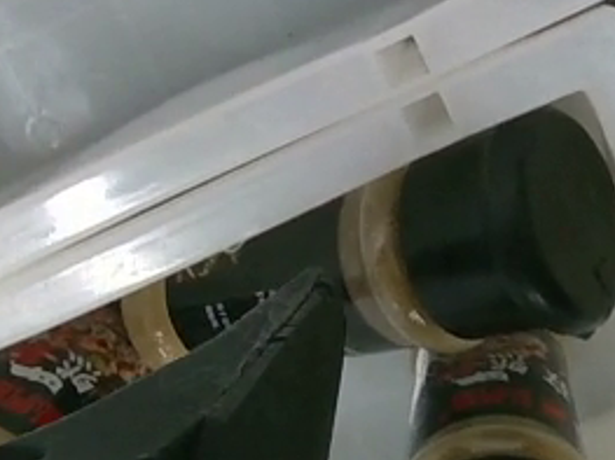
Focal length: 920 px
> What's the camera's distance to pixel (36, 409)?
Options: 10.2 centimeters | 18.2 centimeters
18.2 centimeters
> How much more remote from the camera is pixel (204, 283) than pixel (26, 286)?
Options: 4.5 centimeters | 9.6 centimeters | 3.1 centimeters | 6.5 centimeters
3.1 centimeters
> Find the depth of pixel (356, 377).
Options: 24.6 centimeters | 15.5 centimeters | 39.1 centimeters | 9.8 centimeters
24.6 centimeters
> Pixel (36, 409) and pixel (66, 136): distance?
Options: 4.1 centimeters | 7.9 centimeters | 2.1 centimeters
7.9 centimeters
